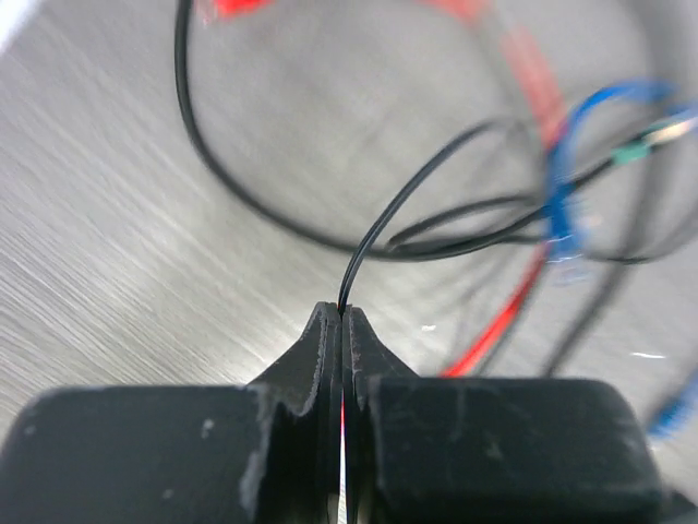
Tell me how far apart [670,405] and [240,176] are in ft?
1.105

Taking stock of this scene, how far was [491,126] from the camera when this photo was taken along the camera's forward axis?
10.26 inches

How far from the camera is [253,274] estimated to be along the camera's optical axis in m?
0.262

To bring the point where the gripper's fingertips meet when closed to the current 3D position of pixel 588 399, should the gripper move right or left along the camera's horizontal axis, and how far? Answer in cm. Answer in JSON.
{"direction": "right", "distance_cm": 2.3}

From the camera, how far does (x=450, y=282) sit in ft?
0.900

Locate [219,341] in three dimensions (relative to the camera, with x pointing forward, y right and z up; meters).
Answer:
(0.267, -0.081, -0.048)

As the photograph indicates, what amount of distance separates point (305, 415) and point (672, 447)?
38.0 centimetres

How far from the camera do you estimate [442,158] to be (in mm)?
261

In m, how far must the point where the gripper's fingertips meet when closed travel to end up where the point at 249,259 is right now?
0.127

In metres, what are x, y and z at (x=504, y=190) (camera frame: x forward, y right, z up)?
(0.268, 0.097, 0.046)

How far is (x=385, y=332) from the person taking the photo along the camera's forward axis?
0.275 metres

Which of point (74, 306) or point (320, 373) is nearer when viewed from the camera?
point (320, 373)

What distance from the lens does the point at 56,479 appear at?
3.0cm

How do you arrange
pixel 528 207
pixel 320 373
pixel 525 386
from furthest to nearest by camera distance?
pixel 528 207 > pixel 320 373 > pixel 525 386

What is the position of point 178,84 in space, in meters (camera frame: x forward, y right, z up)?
(0.239, -0.097, 0.101)

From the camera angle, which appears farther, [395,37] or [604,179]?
[604,179]

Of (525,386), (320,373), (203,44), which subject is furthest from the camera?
(203,44)

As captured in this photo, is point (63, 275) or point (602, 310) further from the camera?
point (602, 310)

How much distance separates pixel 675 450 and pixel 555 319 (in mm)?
145

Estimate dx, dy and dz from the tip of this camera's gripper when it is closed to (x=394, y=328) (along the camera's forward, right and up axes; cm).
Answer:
(12.6, 3.2, -2.3)

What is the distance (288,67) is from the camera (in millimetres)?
244

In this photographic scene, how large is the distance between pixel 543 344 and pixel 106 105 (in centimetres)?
30.8

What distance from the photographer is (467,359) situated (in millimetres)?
284

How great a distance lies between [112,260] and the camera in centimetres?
25.3

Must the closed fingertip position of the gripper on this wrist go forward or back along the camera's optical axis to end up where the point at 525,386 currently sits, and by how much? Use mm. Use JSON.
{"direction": "back", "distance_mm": 114}

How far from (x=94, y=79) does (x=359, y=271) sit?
186mm

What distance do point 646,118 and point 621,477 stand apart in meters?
0.311
